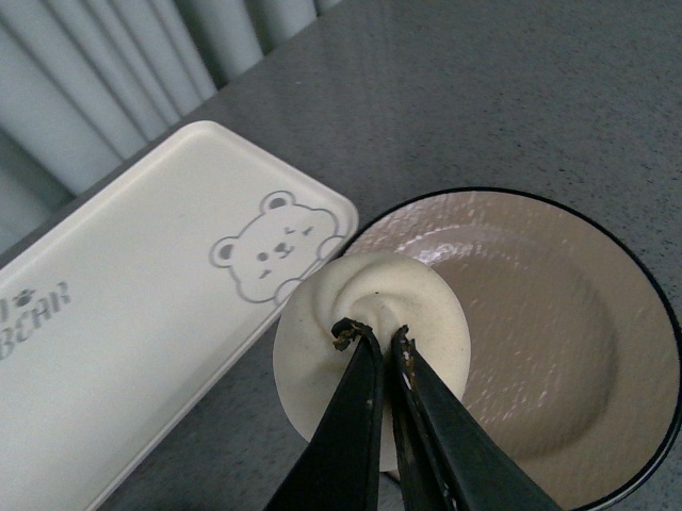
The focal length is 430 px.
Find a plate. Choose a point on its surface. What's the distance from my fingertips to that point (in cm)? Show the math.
Where the fingertips would meet: at (377, 351), depth ≈ 10.2 cm
Plate: at (573, 382), depth ≈ 25.5 cm
Forward = object depth - fingertip depth = 25.5 - 10.2 = 15.3 cm
Right of the fingertips ≈ 13.2 cm
Down from the fingertips ≈ 5.2 cm
Distance = √(forward² + right² + down²) = √(15.3² + 13.2² + 5.2²) = 20.9 cm
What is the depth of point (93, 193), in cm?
47.2
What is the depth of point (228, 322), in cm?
35.6
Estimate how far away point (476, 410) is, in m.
0.26
